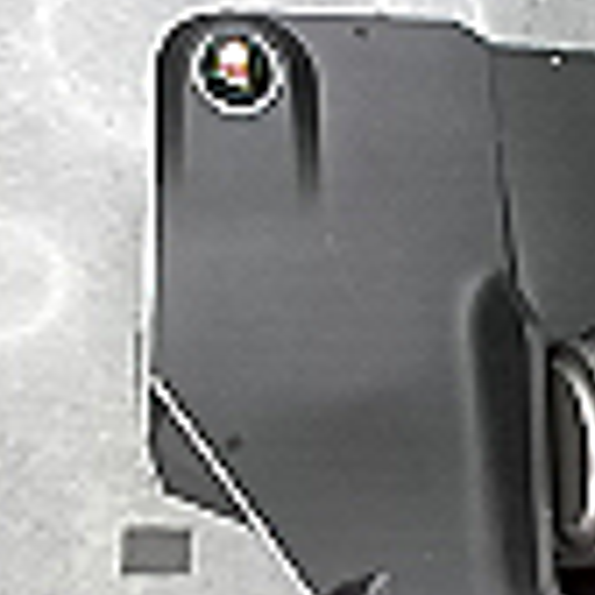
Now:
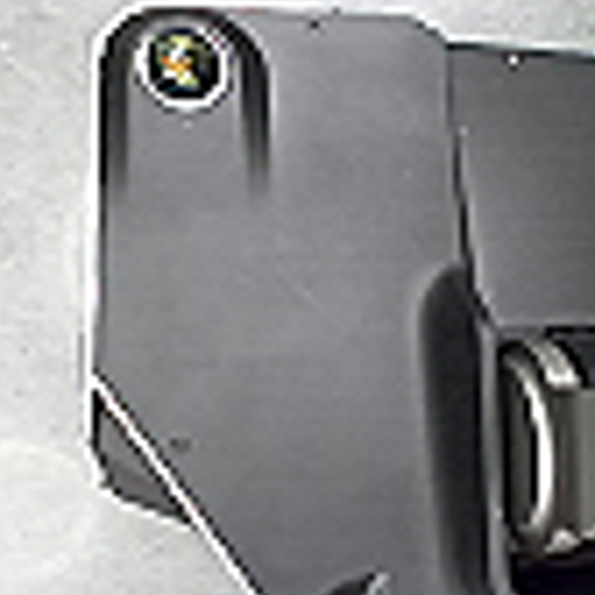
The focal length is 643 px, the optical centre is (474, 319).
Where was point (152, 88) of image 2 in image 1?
[207, 95]
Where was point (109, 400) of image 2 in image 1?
[167, 399]
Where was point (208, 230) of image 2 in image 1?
[261, 233]
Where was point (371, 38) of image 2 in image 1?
[418, 43]
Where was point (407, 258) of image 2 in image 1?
[454, 261]
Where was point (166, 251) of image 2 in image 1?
[220, 254]
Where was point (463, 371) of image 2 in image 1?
[511, 374]
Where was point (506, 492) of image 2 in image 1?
[554, 493]
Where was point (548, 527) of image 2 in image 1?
out of view
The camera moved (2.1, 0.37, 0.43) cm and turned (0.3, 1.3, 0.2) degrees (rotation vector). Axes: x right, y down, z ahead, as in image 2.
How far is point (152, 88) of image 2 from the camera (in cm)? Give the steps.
In image 1: (207, 95)
Lens distortion: small
Without the rotation = (207, 95) rotated by (-0.3, -1.3, -0.2) degrees = (189, 98)
Shift in x = 189 - 152 = 37 px
Pixels from centre = 189 - 474 = -285 px
Depth = (focal length * move right - pixels from centre * move ahead) / shift = (643 * 2.1 - (-285) * 0.43) / 37 = (1350.3 - (-122.55)) / 37 = 1472.85 / 37 = 39.8 cm
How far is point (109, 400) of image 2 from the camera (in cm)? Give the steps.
In image 1: (167, 399)
Lens distortion: small
Without the rotation = (167, 399) rotated by (-0.3, -1.3, -0.2) degrees = (149, 404)
Shift in x = 149 - 109 = 40 px
Pixels from centre = 149 - 474 = -325 px
Depth = (focal length * move right - pixels from centre * move ahead) / shift = (643 * 2.1 - (-325) * 0.43) / 40 = (1350.3 - (-139.75)) / 40 = 1490.05 / 40 = 37.3 cm
